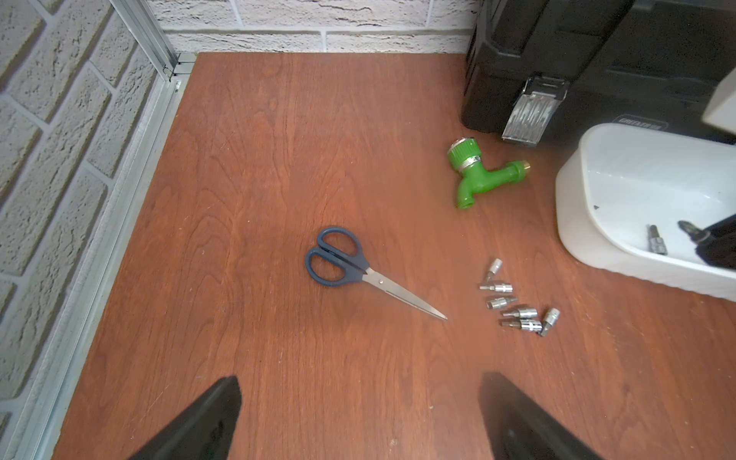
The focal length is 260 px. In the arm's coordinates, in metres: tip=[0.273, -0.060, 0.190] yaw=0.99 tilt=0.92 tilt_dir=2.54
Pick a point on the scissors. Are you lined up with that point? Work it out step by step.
Scissors: pixel (354, 264)
Where the gripper would land if it went straight down: (359, 375)
Error right in the picture ≈ -0.005 m
Error up in the picture ≈ 0.107 m
Picture right, in the arm's axes = (cos(yaw), sin(yaw)) = (cos(0.99), sin(0.99)) = (0.549, 0.836)
Picture up, in the arm's axes = (-sin(yaw), cos(yaw)) = (-0.836, 0.549)
Move = error right × picture right + error up × picture up = -0.005 × (0.549, 0.836) + 0.107 × (-0.836, 0.549) = (-0.092, 0.055) m
Target = tip + move = (0.273, -0.060) + (-0.092, 0.055) = (0.181, -0.005) m
Distance to move = √((-0.092)² + 0.055²) = 0.107 m
Lined up (within 0.02 m)? 0.107 ≥ 0.02, so no
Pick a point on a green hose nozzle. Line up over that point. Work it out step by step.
Green hose nozzle: pixel (479, 181)
Where the gripper would land if it went straight down: (359, 375)
Error right in the picture ≈ 0.152 m
Error up in the picture ≈ 0.205 m
Picture right, in the arm's axes = (cos(yaw), sin(yaw)) = (cos(0.99), sin(0.99)) = (0.549, 0.836)
Picture up, in the arm's axes = (-sin(yaw), cos(yaw)) = (-0.836, 0.549)
Move = error right × picture right + error up × picture up = 0.152 × (0.549, 0.836) + 0.205 × (-0.836, 0.549) = (-0.088, 0.240) m
Target = tip + move = (0.273, -0.060) + (-0.088, 0.240) = (0.185, 0.180) m
Distance to move = √((-0.088)² + 0.240²) = 0.256 m
Lined up already (within 0.02 m)? 0.256 ≥ 0.02, so no
